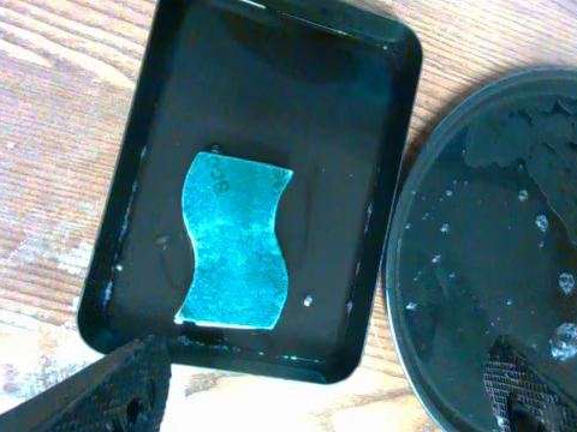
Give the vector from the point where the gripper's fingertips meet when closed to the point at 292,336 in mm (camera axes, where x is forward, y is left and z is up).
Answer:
(212, 5, -61)

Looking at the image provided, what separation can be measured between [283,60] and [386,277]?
0.622 ft

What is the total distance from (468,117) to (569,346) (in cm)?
23.5

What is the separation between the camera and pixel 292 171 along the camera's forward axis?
0.31 meters

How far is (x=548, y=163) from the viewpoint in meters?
0.34

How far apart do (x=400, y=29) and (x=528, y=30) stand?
0.15 m

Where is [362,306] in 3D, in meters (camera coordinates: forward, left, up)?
(0.305, -0.059, -0.072)

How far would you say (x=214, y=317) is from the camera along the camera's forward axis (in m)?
0.28

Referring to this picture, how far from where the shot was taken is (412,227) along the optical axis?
31.4cm

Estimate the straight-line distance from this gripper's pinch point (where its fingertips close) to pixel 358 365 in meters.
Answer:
0.21

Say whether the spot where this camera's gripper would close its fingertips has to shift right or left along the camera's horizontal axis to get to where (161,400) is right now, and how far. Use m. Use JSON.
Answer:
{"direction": "left", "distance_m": 0.040}

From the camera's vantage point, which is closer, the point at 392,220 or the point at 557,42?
the point at 392,220

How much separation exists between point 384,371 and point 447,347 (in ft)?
0.19

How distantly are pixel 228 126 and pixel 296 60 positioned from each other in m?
0.08

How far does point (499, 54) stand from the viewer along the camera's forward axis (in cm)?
34.0

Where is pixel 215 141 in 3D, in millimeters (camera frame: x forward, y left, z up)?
(301, 54, 57)

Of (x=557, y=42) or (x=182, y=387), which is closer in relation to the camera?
(x=182, y=387)

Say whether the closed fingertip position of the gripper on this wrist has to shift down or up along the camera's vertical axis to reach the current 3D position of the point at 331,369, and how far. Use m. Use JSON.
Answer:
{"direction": "down", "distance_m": 0.087}

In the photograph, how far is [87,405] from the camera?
2.70 inches

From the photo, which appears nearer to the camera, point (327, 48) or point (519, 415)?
point (519, 415)

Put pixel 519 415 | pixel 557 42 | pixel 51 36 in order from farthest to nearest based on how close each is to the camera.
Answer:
1. pixel 557 42
2. pixel 51 36
3. pixel 519 415

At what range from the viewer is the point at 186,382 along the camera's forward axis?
298 millimetres

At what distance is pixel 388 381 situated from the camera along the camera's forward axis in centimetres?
32.1

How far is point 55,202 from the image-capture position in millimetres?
289

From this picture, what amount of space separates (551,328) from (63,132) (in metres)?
0.43

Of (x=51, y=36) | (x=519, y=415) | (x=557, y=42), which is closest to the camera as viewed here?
(x=519, y=415)

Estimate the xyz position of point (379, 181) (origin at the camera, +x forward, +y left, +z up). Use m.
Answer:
(0.317, -0.075, 0.028)
